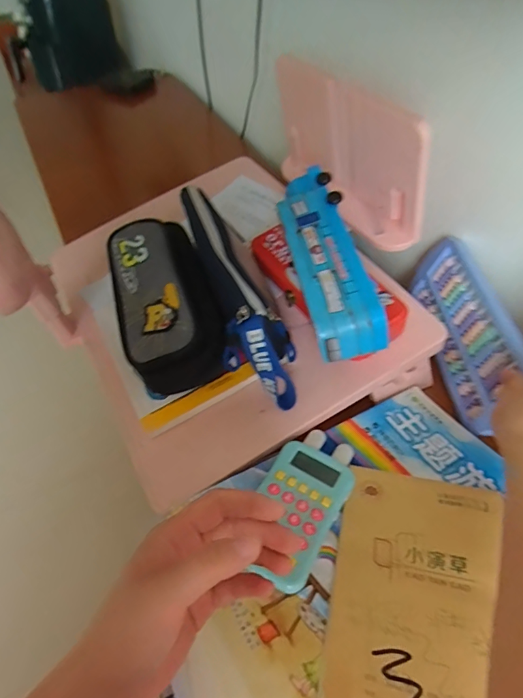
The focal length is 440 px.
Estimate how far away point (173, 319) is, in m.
0.437
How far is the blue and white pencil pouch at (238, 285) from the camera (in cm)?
45.2
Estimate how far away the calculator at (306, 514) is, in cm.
37.2
